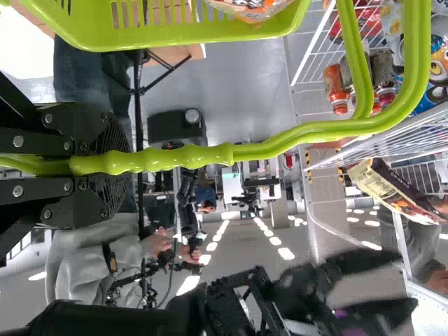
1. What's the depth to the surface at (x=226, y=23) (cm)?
36.9 cm from the camera.
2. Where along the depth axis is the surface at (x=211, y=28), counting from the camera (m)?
Approximately 0.373 m.
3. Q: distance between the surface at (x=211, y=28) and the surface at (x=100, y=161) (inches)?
Close to 11.6 in.
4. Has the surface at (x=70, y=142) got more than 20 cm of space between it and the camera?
no
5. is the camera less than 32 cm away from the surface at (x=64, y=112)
yes
